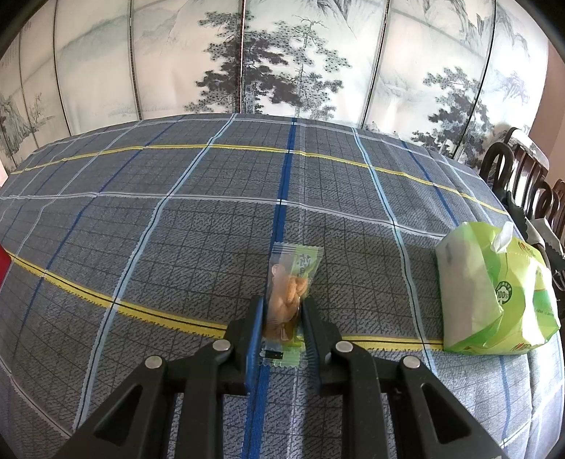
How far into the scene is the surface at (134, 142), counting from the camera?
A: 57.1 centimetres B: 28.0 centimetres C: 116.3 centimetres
B: 28.0 centimetres
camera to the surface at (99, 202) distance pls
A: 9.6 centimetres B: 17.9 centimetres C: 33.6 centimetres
B: 17.9 centimetres
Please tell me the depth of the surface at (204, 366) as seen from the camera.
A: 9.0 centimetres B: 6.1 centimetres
B: 6.1 centimetres
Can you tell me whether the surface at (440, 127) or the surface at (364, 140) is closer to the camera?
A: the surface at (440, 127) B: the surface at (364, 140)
B: the surface at (364, 140)
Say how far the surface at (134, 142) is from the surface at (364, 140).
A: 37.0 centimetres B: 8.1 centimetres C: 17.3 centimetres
A: 37.0 centimetres
